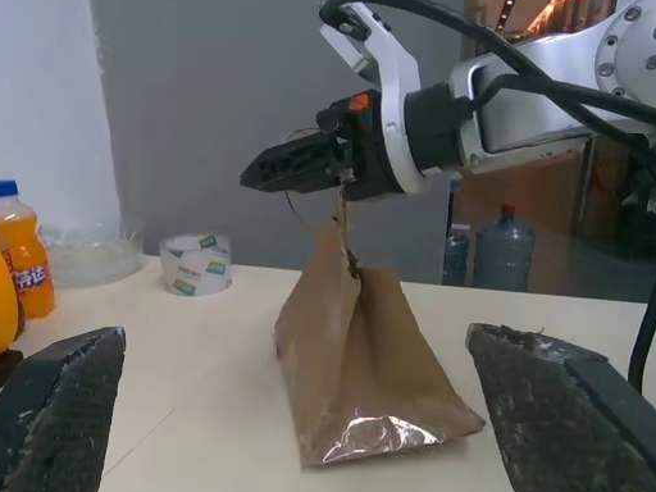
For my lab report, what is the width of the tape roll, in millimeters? 83 millimeters
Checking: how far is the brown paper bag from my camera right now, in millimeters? 328 millimeters
